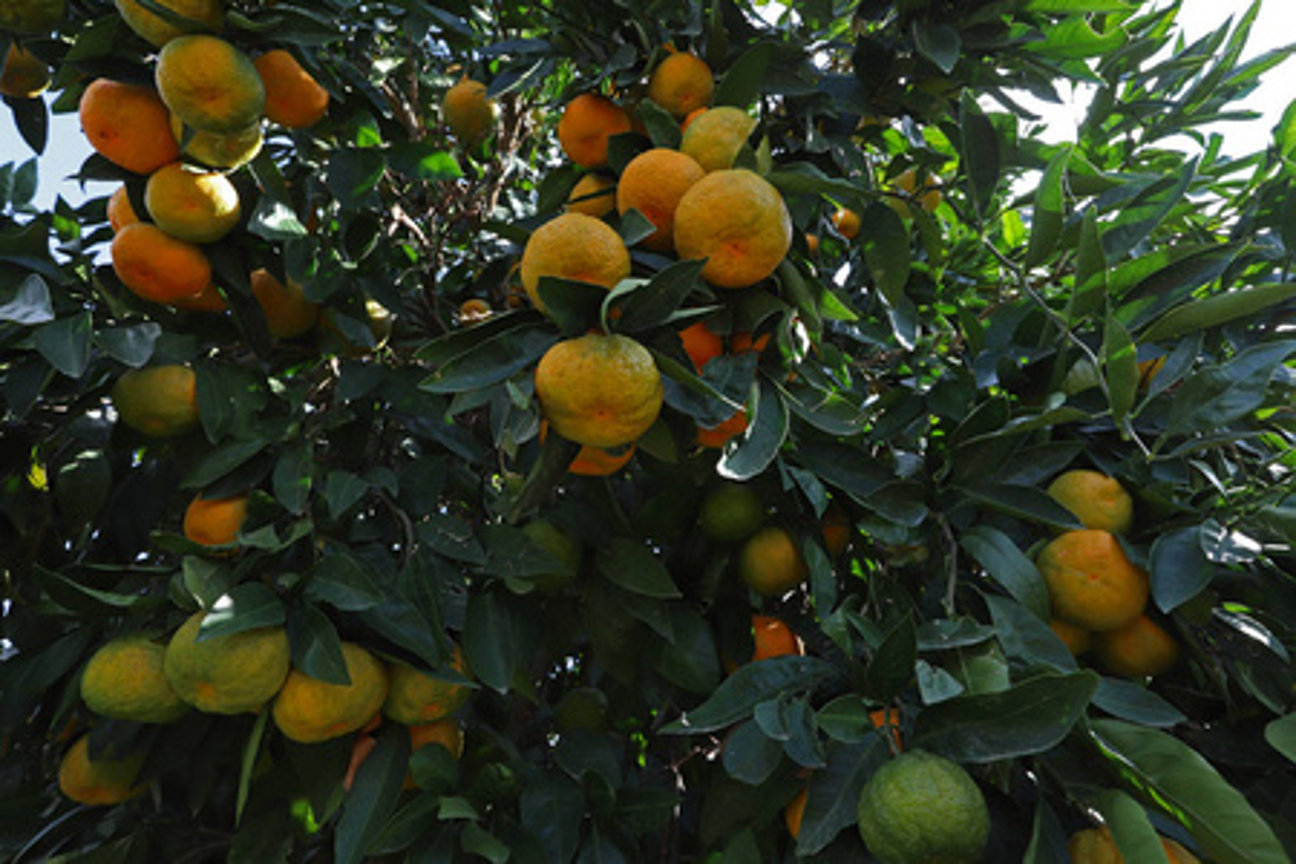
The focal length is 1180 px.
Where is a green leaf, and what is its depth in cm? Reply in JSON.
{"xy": [1006, 718], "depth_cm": 57.7}
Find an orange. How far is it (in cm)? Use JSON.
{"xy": [600, 390], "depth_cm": 57.6}
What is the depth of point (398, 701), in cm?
72.4
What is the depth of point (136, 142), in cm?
79.4
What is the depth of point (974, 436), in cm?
73.8
